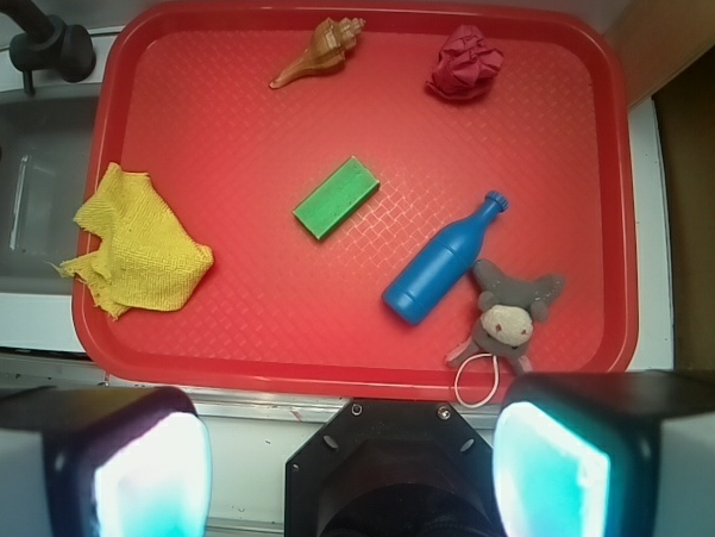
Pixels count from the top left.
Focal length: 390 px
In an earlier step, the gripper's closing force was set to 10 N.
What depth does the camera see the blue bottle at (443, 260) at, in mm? Roughly 266 mm
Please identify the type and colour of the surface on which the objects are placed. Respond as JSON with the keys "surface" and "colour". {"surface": "tray", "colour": "red"}
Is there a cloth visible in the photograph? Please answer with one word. Yes
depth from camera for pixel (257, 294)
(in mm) Roughly 282 mm
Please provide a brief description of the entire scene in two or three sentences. The photograph shows a red tray viewed from above, holding several separate items. These include a spiral seashell, a crumpled pinkish-red item, a green block, a blue bottle, a yellow cloth and a grey plush toy. Parts of a dark gripper are visible along the lower edge of the image.
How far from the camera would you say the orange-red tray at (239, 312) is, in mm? Roughly 280 mm
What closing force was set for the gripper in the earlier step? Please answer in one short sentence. The closing force was set to 10 N.
